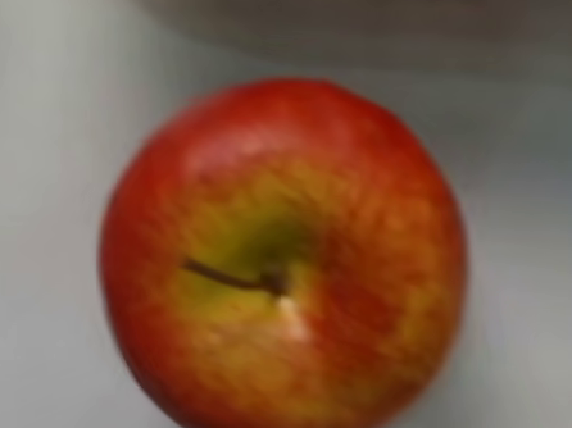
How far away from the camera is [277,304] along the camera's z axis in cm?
14.9

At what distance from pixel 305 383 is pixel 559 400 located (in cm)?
10.8

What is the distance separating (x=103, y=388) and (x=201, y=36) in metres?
0.105

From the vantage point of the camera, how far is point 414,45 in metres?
0.221

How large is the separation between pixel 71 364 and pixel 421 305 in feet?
0.383

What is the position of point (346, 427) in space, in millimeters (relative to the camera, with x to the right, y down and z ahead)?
(12, 41, 150)

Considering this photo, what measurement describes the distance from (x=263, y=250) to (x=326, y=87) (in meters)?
0.036

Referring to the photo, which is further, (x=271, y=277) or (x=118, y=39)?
(x=118, y=39)

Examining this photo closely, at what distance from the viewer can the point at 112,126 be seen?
218mm

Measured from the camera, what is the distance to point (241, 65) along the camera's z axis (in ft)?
0.719

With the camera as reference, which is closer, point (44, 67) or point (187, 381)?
point (187, 381)

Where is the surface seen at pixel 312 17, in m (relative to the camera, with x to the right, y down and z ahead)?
(0.007, -0.055, 0.220)

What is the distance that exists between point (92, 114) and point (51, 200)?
1.07 inches

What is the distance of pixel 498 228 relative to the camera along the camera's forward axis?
0.222 m

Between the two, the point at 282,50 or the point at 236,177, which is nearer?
the point at 236,177

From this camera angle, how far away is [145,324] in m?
0.148

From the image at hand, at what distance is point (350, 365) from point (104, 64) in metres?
0.119

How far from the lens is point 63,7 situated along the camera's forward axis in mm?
217

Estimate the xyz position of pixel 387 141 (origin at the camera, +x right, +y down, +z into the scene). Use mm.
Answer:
(19, -14, 150)

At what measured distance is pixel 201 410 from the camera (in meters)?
0.148

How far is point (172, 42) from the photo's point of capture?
0.218 metres
